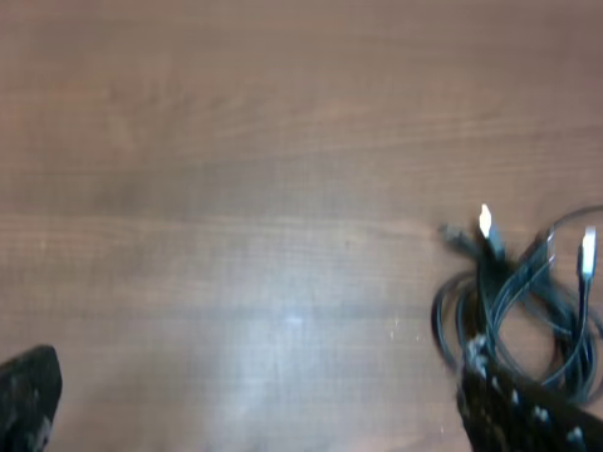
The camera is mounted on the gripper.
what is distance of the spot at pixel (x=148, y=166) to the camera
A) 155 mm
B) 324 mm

B) 324 mm

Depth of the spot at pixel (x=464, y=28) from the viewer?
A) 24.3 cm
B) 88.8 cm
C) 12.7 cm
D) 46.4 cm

D) 46.4 cm

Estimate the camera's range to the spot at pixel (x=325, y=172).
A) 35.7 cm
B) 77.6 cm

A) 35.7 cm

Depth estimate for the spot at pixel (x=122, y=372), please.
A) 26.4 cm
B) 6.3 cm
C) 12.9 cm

A) 26.4 cm

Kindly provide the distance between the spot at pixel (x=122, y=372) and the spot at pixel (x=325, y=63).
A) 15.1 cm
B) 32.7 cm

B) 32.7 cm

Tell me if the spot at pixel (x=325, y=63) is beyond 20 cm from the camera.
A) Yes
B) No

A) Yes

